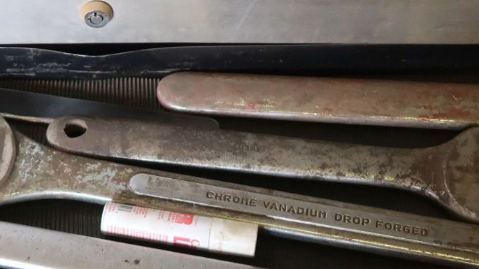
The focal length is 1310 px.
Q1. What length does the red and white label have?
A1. 3 inches

